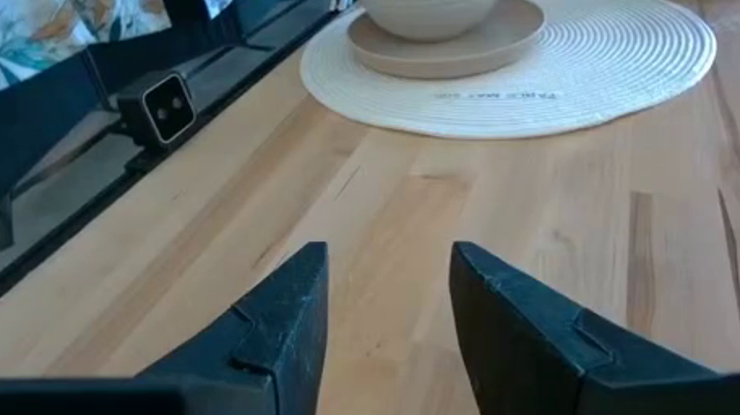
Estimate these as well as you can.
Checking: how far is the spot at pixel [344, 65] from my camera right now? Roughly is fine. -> Approximately 50 centimetres.
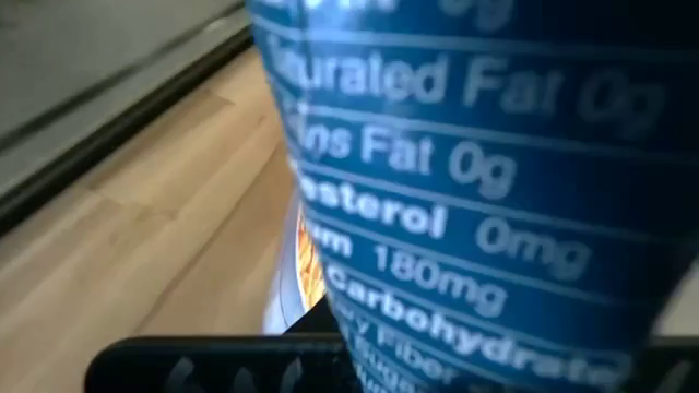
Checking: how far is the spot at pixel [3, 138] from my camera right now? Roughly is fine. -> Approximately 31 centimetres.
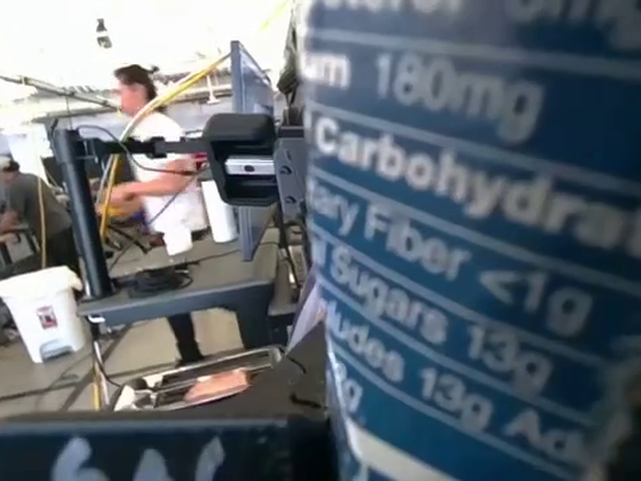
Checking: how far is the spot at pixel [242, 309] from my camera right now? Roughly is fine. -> Approximately 101 centimetres.
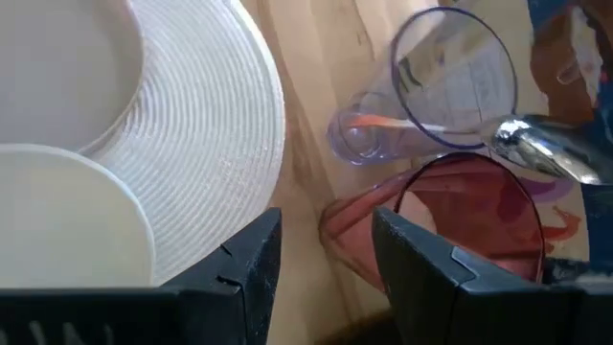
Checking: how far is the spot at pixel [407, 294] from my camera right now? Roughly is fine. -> Approximately 8 centimetres.
